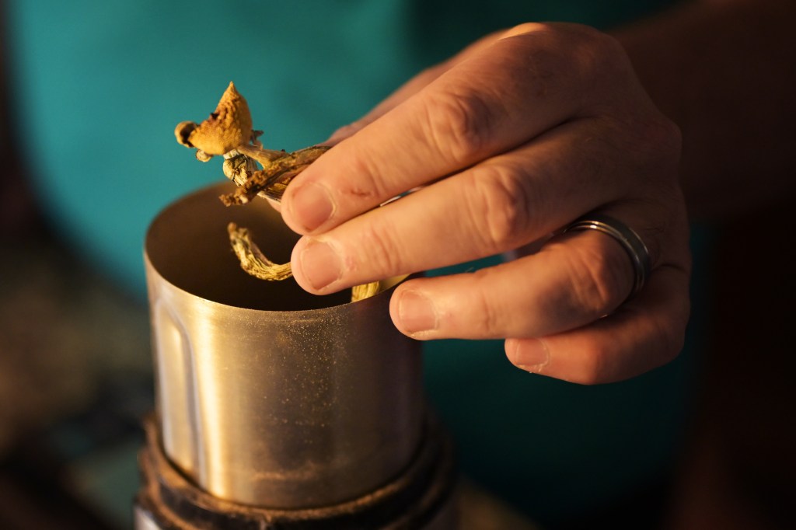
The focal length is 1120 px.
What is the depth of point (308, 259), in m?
0.27
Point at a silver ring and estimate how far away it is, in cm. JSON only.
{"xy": [623, 240], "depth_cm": 28.6}
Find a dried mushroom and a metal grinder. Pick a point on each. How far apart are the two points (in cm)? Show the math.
Dried mushroom: pixel (251, 175), depth ~ 27.3 cm
Metal grinder: pixel (277, 393), depth ~ 26.4 cm
Difference in the image plane ~ 5.3 cm
Depth difference = 27.3 - 26.4 = 0.9 cm
Straight-line distance = sqrt(difference in the image plane**2 + depth difference**2) = sqrt(5.3**2 + 0.9**2) = 5.4 cm
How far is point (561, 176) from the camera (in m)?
0.28
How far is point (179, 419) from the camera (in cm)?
28.1
